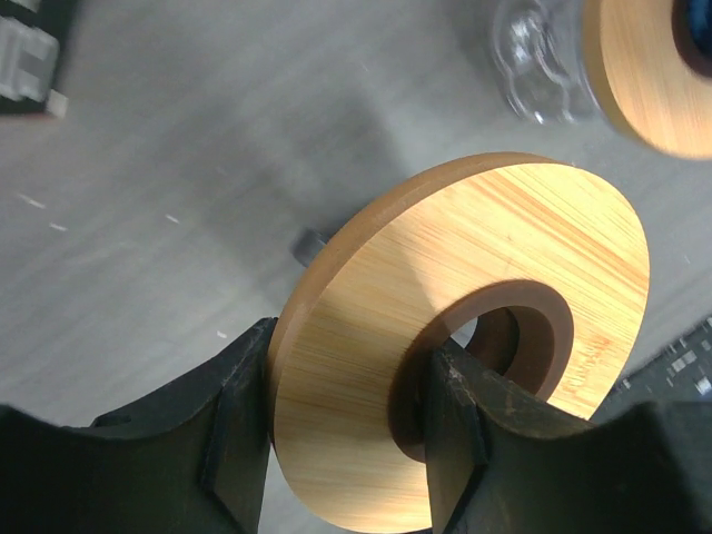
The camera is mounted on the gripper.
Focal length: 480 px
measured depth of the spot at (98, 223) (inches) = 9.7
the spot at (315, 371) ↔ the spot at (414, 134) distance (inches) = 7.6
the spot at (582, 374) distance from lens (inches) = 5.8
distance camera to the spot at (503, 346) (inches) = 5.9
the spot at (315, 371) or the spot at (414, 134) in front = spot at (315, 371)
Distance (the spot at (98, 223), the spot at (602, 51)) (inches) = 9.5
